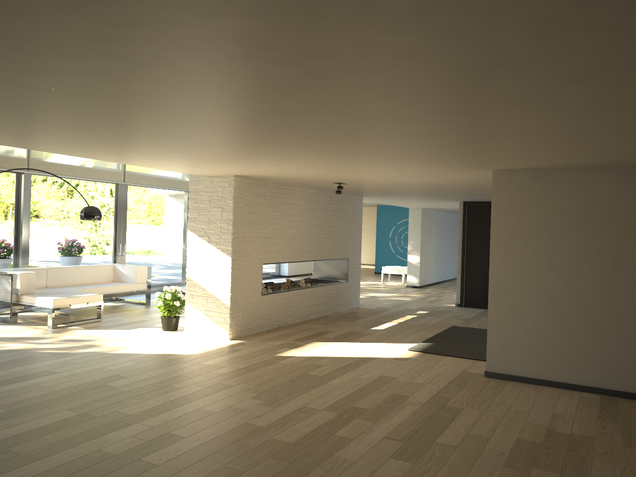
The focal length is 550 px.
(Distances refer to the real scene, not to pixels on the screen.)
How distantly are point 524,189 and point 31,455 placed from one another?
14.2ft

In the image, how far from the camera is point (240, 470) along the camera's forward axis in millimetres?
3022

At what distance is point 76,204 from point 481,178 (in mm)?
6753

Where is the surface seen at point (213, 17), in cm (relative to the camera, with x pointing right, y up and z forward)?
(-31, 64, 163)

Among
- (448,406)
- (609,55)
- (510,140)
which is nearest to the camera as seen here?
(609,55)

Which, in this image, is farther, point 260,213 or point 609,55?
point 260,213

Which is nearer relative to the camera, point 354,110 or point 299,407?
point 354,110

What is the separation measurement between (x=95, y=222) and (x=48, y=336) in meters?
3.65

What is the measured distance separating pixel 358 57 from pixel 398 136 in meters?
1.62

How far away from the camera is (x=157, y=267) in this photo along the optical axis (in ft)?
36.2

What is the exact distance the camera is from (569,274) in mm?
4857

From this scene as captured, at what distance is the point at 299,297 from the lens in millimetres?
7879

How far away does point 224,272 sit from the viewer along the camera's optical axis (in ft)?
21.4

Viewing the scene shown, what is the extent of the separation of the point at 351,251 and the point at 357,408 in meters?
5.35

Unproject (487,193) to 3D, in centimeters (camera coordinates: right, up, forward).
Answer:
(249, 56, 809)

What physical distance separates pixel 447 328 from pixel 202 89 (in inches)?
243

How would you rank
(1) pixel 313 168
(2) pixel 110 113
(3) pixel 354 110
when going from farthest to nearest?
1. (1) pixel 313 168
2. (2) pixel 110 113
3. (3) pixel 354 110

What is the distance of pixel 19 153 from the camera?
8.36 m

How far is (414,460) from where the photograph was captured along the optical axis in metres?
3.23

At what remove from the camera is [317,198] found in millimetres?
8274

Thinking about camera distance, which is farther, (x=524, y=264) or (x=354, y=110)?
(x=524, y=264)

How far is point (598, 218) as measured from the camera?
187 inches

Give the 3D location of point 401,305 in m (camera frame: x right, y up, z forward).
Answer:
(1.54, -1.36, 10.16)
